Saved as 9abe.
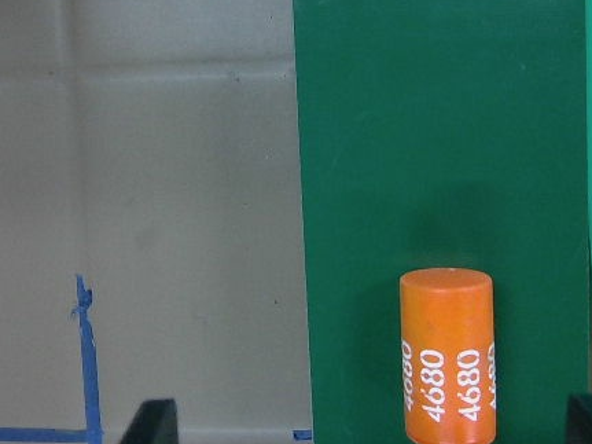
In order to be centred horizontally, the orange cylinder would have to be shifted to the left.
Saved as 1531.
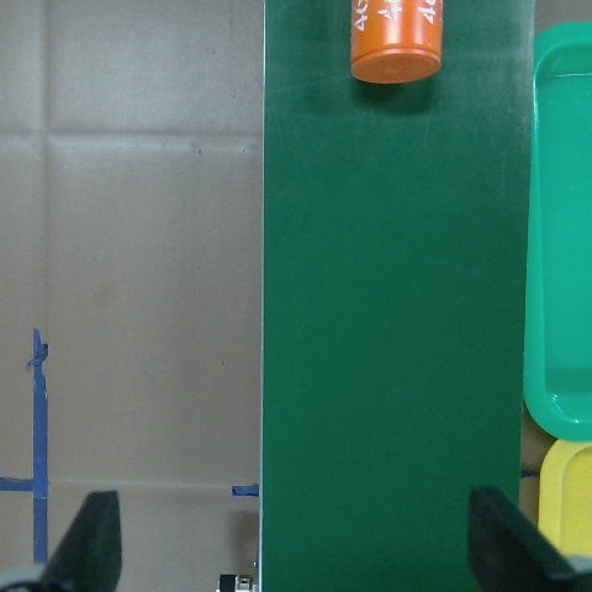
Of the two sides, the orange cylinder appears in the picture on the right.
